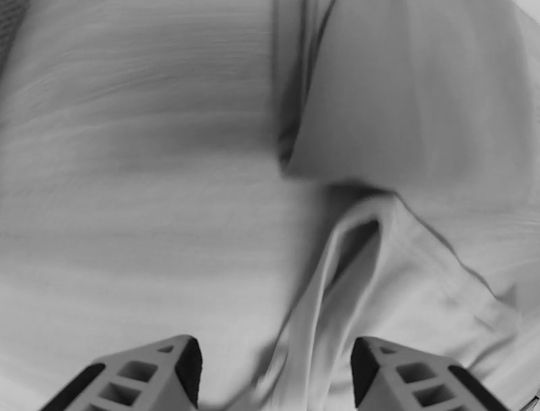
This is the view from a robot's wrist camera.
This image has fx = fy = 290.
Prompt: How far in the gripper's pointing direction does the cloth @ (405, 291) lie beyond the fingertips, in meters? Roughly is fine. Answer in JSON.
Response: {"estimate_m": 0.08}

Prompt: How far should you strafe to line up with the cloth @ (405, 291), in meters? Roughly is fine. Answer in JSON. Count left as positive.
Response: {"left_m": -0.09}

